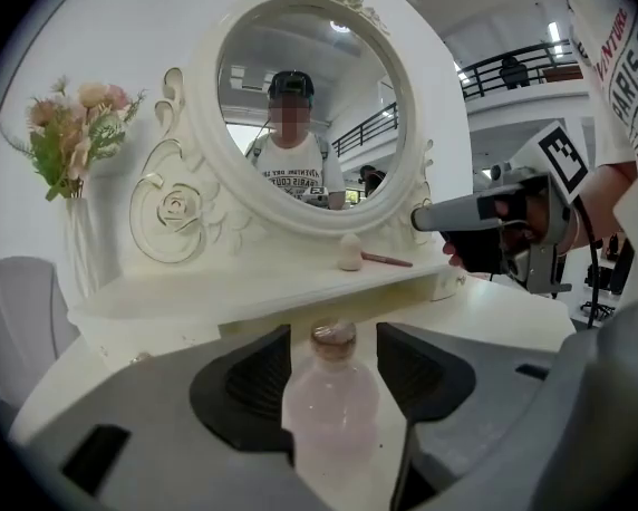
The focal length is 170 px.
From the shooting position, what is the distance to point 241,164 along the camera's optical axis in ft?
0.715

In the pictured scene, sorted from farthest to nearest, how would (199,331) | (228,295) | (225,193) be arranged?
(225,193), (228,295), (199,331)

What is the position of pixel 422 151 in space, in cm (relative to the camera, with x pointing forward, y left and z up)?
(35.2, -27.1, 27.7)

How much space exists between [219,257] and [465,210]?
0.313 metres

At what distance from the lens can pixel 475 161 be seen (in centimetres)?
254.6

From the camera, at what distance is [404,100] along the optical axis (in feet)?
1.075

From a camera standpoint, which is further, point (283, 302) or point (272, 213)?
point (272, 213)

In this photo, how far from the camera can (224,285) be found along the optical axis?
0.208 m

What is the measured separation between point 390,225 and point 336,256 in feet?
0.533

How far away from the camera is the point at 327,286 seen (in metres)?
0.209

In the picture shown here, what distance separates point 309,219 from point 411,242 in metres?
0.289

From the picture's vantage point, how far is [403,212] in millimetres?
376

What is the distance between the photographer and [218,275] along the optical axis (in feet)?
0.776

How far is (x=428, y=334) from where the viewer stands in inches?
2.46

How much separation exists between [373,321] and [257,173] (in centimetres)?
31.2

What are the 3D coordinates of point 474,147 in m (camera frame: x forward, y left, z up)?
(2.099, -2.976, 2.064)

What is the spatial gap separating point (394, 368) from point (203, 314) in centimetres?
17.1

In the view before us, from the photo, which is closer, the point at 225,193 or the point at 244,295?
the point at 244,295

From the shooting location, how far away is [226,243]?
24.5 centimetres

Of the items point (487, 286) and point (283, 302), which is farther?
point (487, 286)

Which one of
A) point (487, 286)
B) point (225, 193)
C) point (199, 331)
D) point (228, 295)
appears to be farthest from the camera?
point (487, 286)

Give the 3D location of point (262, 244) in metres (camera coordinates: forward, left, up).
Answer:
(0.268, 0.091, 0.017)

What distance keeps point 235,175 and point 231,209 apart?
0.164 feet
